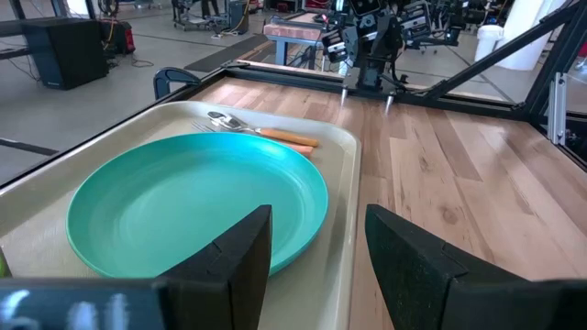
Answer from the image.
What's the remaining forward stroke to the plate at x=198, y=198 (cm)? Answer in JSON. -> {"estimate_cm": 21.0}
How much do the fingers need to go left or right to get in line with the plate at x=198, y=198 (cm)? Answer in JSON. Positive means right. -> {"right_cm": -12.2}
